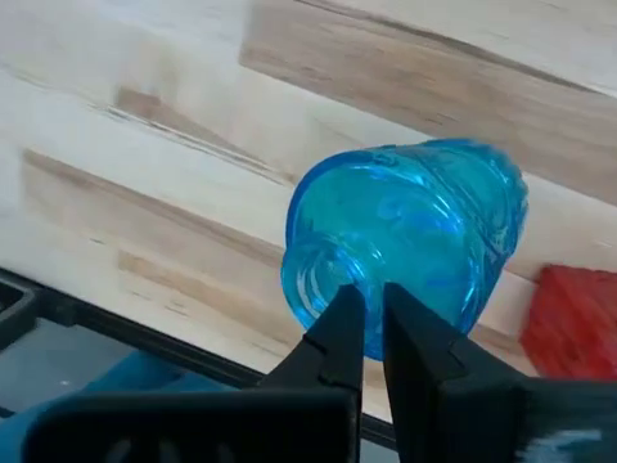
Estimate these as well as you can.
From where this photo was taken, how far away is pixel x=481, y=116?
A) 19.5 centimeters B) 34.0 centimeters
A
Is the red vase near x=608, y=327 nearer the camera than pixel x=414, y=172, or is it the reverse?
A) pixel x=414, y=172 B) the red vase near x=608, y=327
A
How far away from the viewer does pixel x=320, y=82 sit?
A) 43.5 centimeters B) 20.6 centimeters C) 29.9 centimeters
B
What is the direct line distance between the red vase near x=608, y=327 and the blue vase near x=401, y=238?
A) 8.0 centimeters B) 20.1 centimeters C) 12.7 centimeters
C
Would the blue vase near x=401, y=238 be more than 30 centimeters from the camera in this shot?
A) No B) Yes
A
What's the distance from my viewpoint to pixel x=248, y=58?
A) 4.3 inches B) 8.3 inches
B
